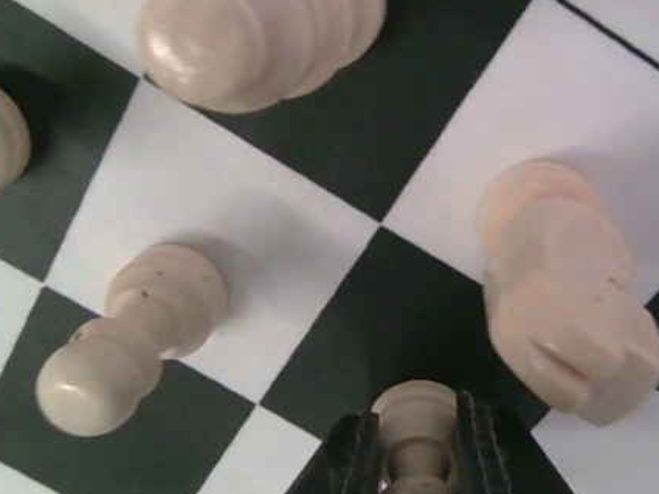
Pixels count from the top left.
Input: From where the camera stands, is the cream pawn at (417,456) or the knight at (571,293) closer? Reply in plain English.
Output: Of the cream pawn at (417,456) and the knight at (571,293), the lower depth value goes to the knight.
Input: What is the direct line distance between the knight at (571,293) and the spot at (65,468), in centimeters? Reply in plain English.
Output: The Euclidean distance from the knight at (571,293) to the spot at (65,468) measures 9.8 cm.
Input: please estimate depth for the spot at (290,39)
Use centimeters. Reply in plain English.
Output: From where the picture was taken, the spot at (290,39) is about 4.9 cm away.
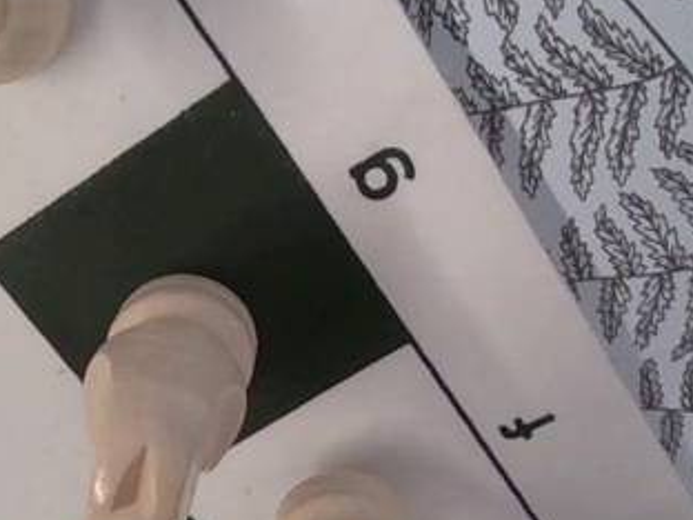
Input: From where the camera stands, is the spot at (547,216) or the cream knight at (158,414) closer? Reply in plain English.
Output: Of the spot at (547,216) and the cream knight at (158,414), the lower depth value goes to the cream knight at (158,414).
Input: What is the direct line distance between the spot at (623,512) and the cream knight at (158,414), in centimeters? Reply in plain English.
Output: The Euclidean distance from the spot at (623,512) to the cream knight at (158,414) measures 6.9 cm.
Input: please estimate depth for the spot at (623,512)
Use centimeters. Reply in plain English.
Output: From where the picture was taken, the spot at (623,512) is about 12.2 cm away.
